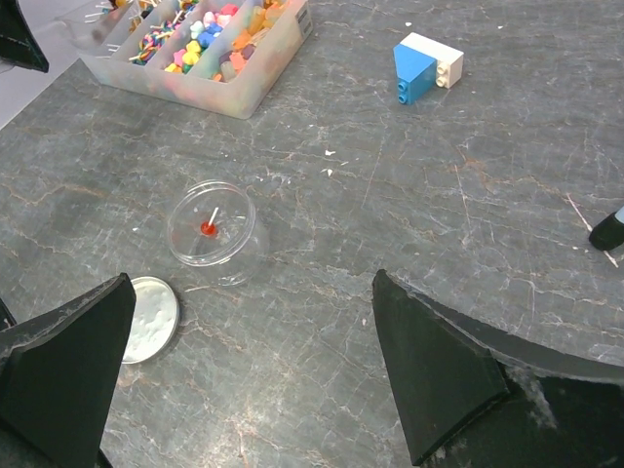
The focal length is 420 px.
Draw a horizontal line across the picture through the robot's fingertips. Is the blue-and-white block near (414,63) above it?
Yep
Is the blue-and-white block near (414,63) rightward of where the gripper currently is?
Yep
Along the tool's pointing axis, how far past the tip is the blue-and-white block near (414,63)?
316 millimetres
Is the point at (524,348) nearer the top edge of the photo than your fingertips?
Nope
